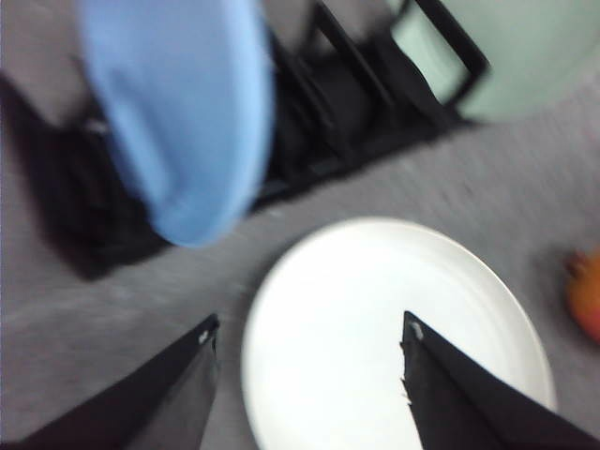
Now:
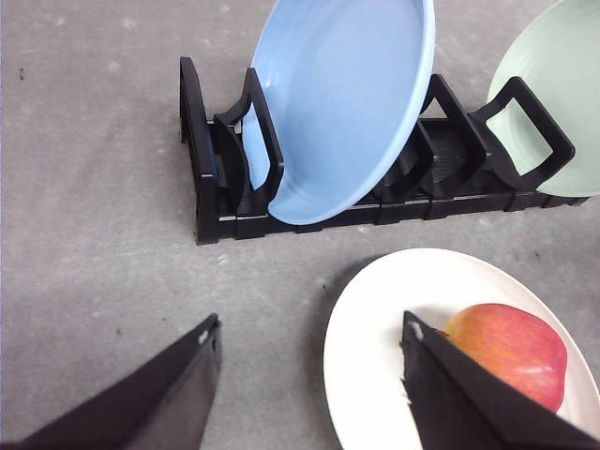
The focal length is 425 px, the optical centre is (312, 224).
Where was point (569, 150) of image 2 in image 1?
[485, 71]
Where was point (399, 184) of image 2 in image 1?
[302, 155]
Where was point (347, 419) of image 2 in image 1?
[281, 437]
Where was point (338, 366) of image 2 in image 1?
[264, 383]
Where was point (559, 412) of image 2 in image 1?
[498, 362]
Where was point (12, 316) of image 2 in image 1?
out of view
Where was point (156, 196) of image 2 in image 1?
[27, 238]
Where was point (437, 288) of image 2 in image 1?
[362, 261]
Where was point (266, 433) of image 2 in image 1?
out of view
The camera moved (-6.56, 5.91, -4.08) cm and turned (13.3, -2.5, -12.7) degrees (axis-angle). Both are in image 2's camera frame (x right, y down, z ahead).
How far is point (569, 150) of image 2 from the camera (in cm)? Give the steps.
In image 1: (485, 71)
Lens distortion: small
Corrected for the turn = (485, 71) rotated by (-13.3, 2.5, 12.7) degrees = (517, 215)
Shift in y = 215 - 150 = 65 px
Pixels from centre = 215 - 224 = -9 px
Depth = (focal length * move down - pixels from centre * move ahead) / shift = (425 * 5.91 - (-9) * (-4.08)) / 65 = (2511.75 - 36.72) / 65 = 2475.03 / 65 = 38.1 cm
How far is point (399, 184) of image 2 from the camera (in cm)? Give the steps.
In image 1: (302, 155)
Lens distortion: small
Corrected for the turn = (302, 155) rotated by (-13.3, 2.5, 12.7) degrees = (325, 255)
Shift in x = 325 - 399 = -74 px
Pixels from centre = 325 - 312 = 13 px
Depth = (focal length * move right - pixels from centre * move ahead) / shift = (425 * (-6.56) - 13 * (-4.08)) / (-74) = (-2788 - (-53.04)) / (-74) = -2734.96 / (-74) = 37.0 cm
